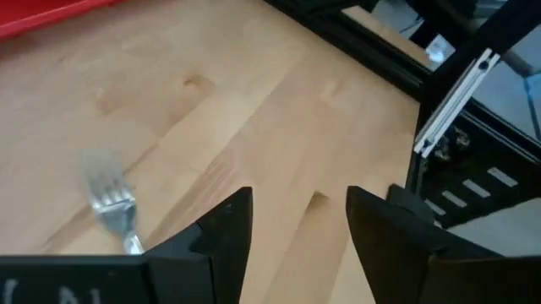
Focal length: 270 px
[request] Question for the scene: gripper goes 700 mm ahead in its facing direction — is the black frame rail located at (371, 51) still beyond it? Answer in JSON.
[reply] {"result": false}
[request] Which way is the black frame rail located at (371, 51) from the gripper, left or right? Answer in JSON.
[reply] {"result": "right"}
